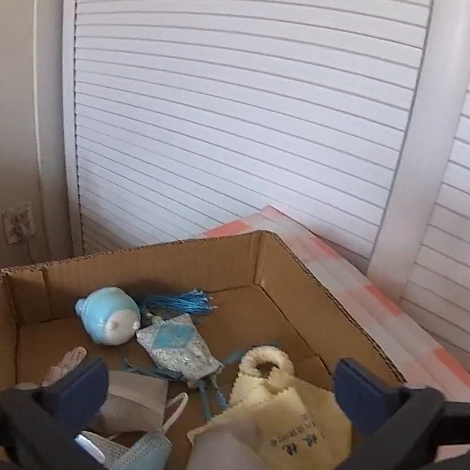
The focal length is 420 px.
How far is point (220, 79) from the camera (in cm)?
57.1
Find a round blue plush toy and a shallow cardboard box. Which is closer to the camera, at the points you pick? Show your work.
Round blue plush toy: pixel (108, 313), depth ≈ 31.8 cm
Shallow cardboard box: pixel (268, 295), depth ≈ 41.9 cm
Comparison: 31.8 < 41.9
Closer to the camera: round blue plush toy
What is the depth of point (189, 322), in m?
0.345
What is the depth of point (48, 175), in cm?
93.7
